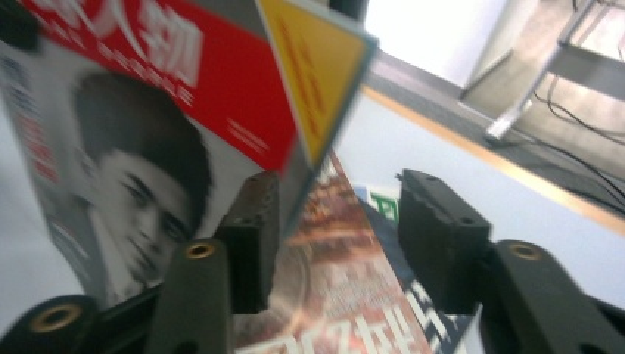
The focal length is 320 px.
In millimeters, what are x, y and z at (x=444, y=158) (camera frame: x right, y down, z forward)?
(180, -24, 433)

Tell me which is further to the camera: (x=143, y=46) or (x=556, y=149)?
(x=556, y=149)

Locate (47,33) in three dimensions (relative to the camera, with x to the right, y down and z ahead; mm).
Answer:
(-134, -73, 161)

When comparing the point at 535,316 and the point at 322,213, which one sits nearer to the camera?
the point at 535,316

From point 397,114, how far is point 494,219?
21.2 cm

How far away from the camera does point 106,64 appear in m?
0.15

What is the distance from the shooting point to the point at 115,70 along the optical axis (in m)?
0.15

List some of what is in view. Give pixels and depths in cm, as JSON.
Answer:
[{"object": "magazine", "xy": [183, 89], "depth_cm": 14.0}]

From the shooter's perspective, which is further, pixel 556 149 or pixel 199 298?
pixel 556 149

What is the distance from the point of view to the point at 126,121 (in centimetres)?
16.5

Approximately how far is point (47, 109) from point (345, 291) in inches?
9.51

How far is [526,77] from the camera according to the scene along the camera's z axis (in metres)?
2.07

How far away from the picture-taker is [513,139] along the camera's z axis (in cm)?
160.2

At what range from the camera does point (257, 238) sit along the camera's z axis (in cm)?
7.1

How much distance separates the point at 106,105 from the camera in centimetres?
16.8

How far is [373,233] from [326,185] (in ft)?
0.24

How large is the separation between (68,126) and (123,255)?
8.9 cm

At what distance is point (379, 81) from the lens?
6.084 ft
